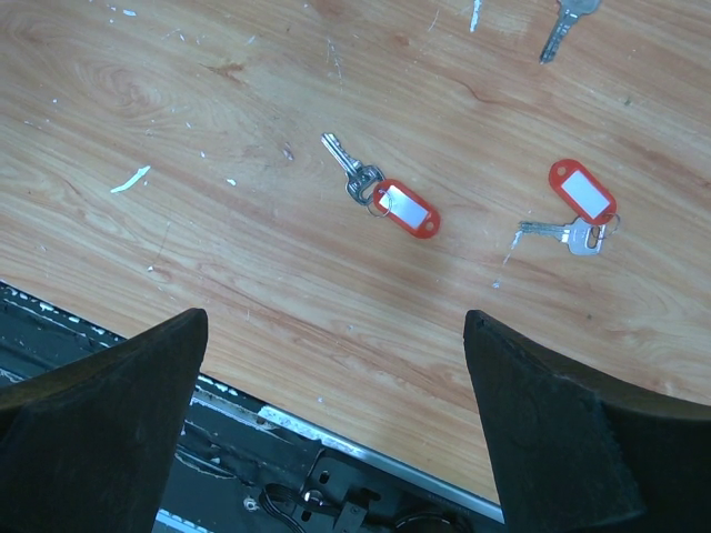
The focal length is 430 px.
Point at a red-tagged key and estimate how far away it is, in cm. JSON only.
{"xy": [576, 185], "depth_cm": 26.8}
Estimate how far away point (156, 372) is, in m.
0.111
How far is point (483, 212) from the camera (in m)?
0.278
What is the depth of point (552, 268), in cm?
28.0
